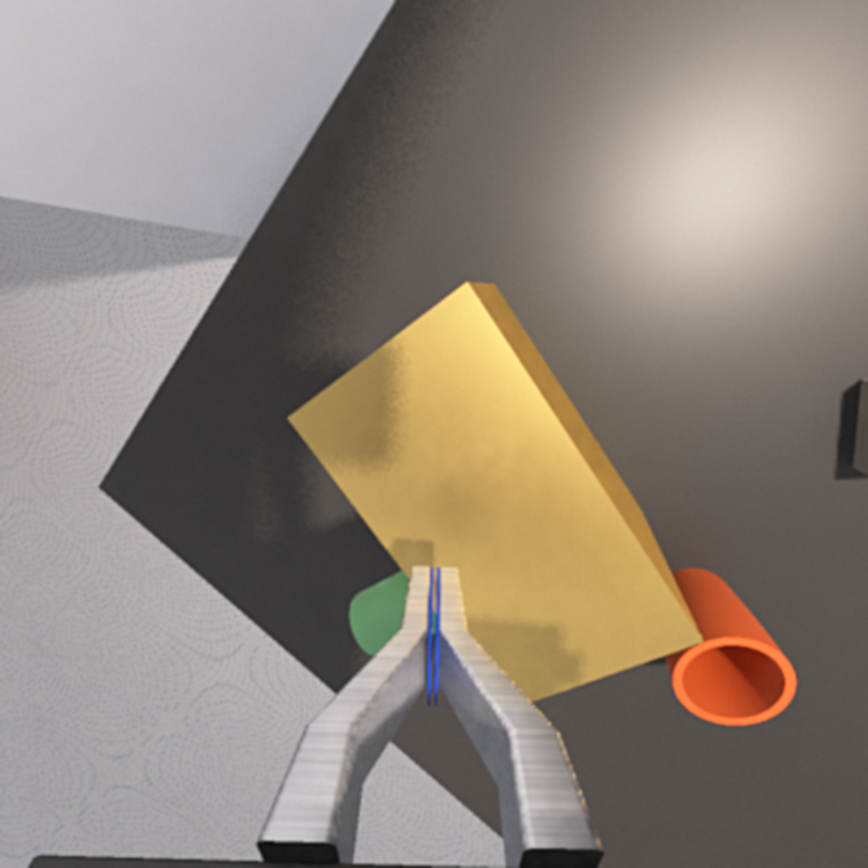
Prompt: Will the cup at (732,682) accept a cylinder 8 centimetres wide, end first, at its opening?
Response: No

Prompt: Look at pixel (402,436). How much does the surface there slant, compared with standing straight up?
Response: About 90 deg

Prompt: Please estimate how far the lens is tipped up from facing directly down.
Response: About 21 deg

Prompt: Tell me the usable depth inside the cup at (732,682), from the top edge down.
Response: About 5 centimetres

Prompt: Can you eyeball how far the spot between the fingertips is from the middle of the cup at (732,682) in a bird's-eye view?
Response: About 14 centimetres

